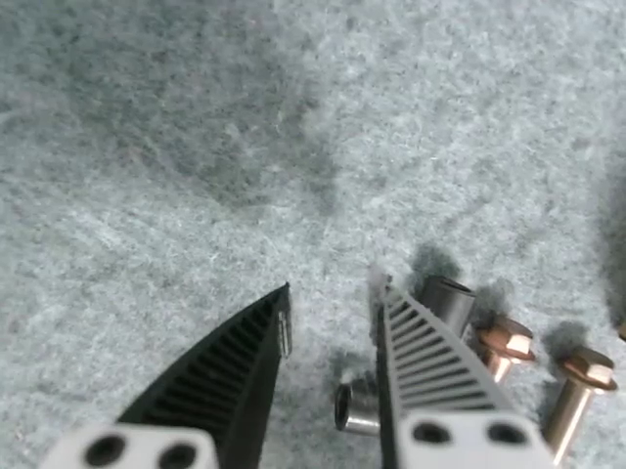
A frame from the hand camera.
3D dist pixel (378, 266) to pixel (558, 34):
9.7 centimeters
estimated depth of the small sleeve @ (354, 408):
14.9 centimeters
